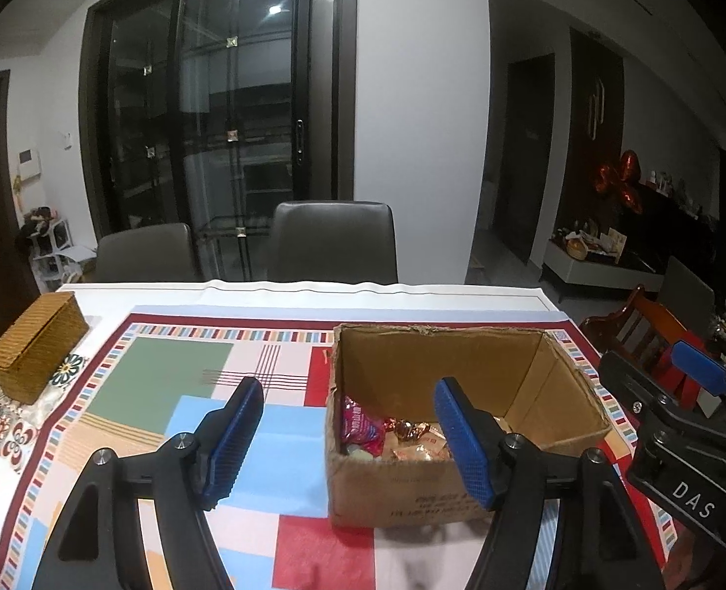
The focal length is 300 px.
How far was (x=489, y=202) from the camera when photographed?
3202mm

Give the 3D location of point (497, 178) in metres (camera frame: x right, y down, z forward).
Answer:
(1.581, -1.359, 3.089)

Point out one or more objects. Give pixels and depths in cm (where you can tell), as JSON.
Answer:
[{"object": "patterned tablecloth", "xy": [156, 387], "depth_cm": 36.0}, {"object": "wicker box", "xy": [38, 348]}, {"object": "pink packet", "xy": [360, 429], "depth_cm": 28.7}]

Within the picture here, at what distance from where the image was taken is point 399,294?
0.62m

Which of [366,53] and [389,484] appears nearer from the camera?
[389,484]

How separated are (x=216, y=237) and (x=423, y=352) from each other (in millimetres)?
1498

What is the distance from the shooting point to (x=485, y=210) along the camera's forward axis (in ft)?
10.67

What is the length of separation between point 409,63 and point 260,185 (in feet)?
2.93

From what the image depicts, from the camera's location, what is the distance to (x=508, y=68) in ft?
7.70

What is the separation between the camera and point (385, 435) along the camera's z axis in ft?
1.03

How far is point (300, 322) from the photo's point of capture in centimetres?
52.7

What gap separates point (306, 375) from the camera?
1.363ft

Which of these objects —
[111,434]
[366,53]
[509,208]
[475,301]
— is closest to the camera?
[111,434]

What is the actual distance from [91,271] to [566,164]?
338.7 centimetres

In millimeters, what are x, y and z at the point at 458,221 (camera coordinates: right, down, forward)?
(448, -343, 1335)

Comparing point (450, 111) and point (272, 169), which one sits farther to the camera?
point (272, 169)

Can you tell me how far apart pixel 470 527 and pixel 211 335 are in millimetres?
482

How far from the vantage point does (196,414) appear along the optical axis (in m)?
0.33
